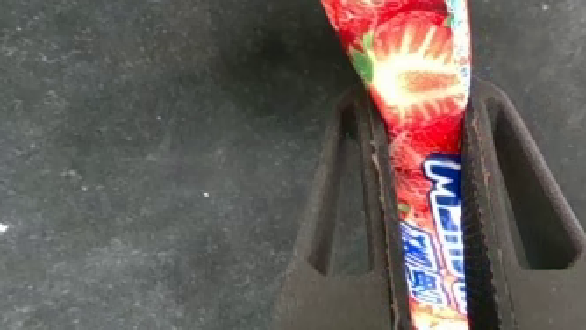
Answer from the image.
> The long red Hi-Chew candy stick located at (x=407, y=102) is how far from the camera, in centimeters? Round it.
10 centimeters
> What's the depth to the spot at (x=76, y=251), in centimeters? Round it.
12 centimeters
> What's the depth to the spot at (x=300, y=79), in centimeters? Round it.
13 centimeters
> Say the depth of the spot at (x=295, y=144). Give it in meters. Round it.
0.14 meters
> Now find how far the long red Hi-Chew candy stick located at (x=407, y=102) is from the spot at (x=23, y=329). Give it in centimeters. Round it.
9 centimeters
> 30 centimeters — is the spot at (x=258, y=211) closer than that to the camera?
yes
